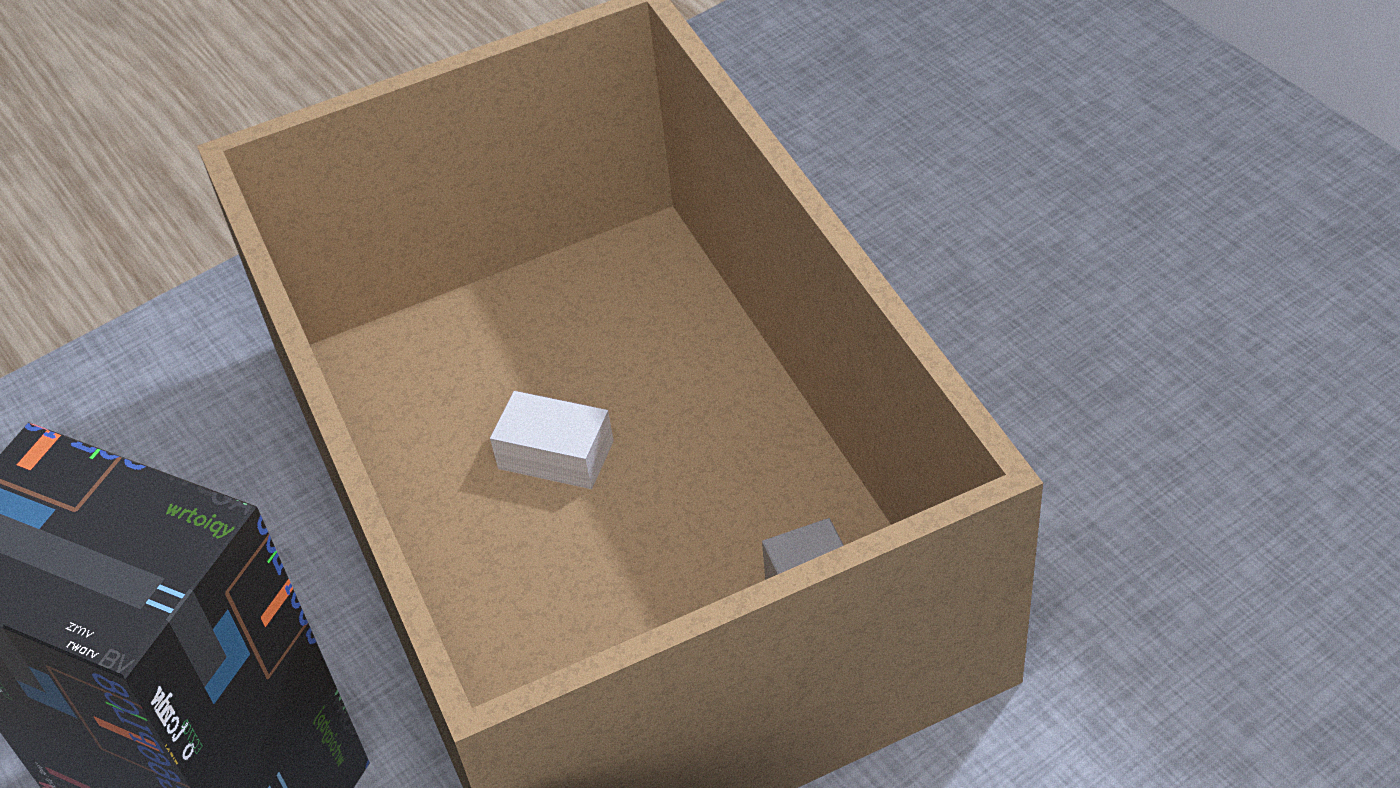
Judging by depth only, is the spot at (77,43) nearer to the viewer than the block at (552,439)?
No
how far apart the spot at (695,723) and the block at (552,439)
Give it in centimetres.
Roughly 18.0 centimetres
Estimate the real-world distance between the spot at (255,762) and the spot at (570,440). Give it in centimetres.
Roughly 19.5 centimetres
